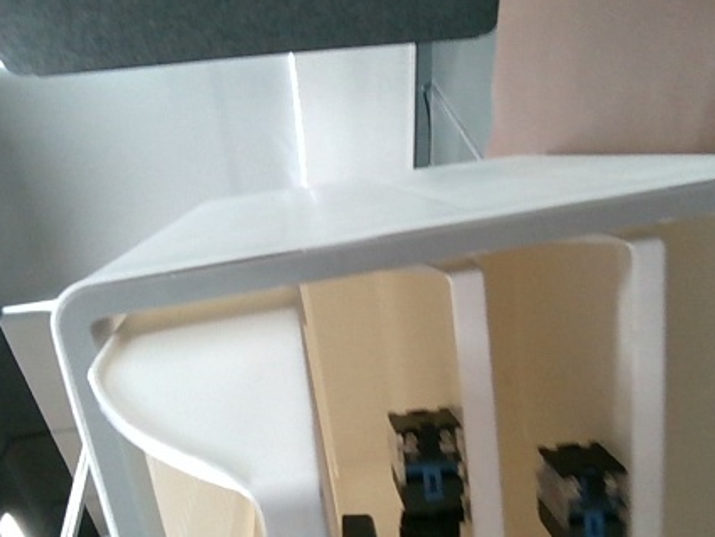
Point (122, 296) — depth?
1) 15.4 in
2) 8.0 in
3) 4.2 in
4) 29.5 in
2) 8.0 in
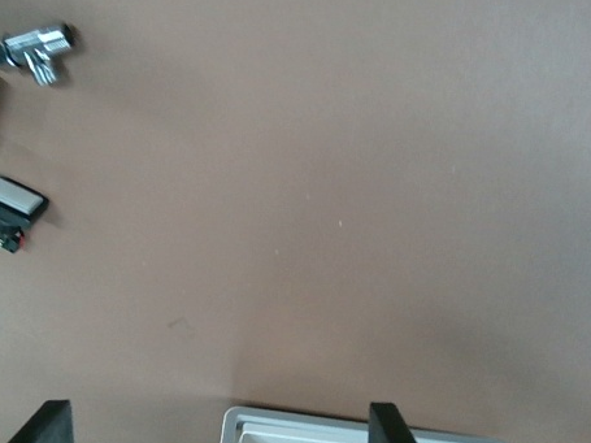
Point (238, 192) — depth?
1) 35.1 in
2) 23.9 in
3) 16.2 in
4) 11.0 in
3) 16.2 in
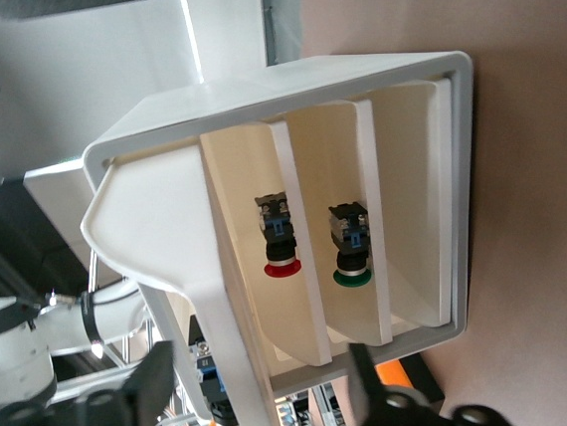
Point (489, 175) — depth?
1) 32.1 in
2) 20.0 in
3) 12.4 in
3) 12.4 in
